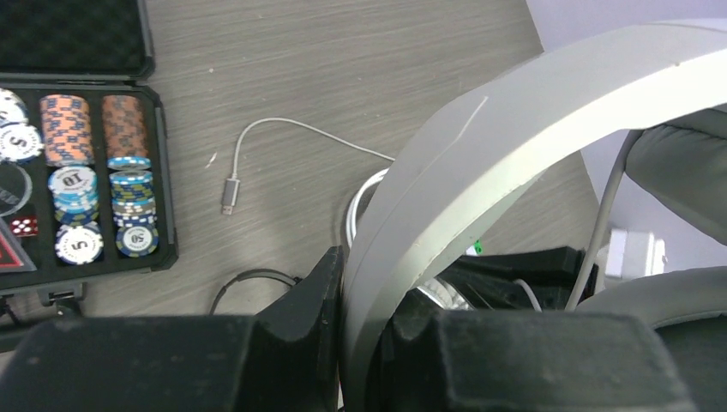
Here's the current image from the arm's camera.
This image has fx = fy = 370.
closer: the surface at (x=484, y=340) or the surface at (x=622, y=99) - The surface at (x=484, y=340).
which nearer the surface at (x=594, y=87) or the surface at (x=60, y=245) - The surface at (x=594, y=87).
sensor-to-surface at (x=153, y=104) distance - 419 mm.
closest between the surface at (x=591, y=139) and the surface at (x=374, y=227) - The surface at (x=591, y=139).
